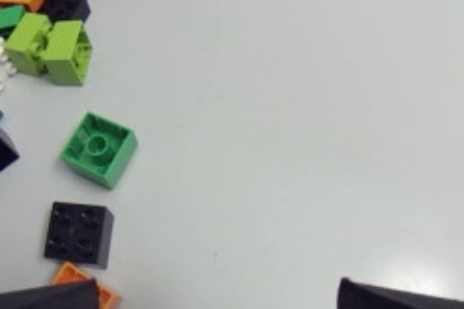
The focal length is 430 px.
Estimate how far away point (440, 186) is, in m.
0.24
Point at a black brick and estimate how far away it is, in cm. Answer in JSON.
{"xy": [77, 233], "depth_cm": 21.5}
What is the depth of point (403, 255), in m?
0.23
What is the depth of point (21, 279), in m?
0.22
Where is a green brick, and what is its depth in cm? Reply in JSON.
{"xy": [100, 148], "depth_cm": 24.0}
